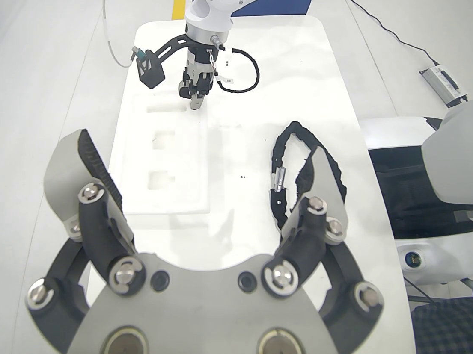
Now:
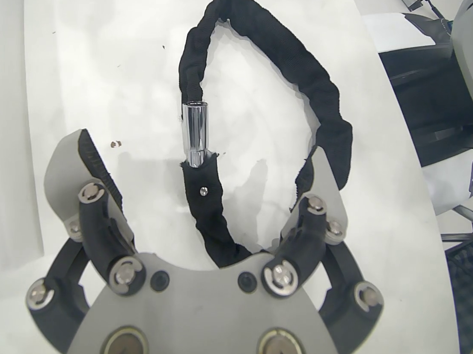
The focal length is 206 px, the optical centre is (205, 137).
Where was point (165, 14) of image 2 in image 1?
[268, 126]
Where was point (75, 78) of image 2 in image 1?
[229, 148]
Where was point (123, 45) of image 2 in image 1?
[249, 137]
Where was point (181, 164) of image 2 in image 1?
[272, 189]
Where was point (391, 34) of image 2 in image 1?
[411, 134]
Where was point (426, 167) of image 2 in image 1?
[431, 237]
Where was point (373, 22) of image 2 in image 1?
[396, 123]
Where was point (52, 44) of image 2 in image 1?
[220, 132]
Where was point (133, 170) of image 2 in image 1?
[251, 188]
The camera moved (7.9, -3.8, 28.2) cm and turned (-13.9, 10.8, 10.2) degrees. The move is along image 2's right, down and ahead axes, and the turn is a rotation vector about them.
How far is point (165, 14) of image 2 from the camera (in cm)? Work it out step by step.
In image 1: (268, 126)
Lens distortion: small
With the camera's turn undone = (268, 126) rotated by (13.9, -10.8, -10.2) degrees = (222, 68)
Disparity in x = 222 − 165 = 57 px
Pixels from centre = 222 − 205 = 17 px
Depth = (focal length × move right − pixels from centre × move ahead) / disparity = (206 × 7.9 − 17 × 28.2) / 57 = (1627.4 − 479.4) / 57 = 1148 / 57 = 20.1 cm
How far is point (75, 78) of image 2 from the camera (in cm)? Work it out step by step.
In image 1: (229, 148)
Lens distortion: small
With the camera's turn undone = (229, 148) rotated by (13.9, -10.8, -10.2) degrees = (187, 97)
Disparity in x = 187 − 75 = 112 px
Pixels from centre = 187 − 205 = -18 px
Depth = (focal length × move right − pixels from centre × move ahead) / disparity = (206 × 7.9 − (-18) × 28.2) / 112 = (1627.4 − (-507.6)) / 112 = 2135 / 112 = 19.1 cm
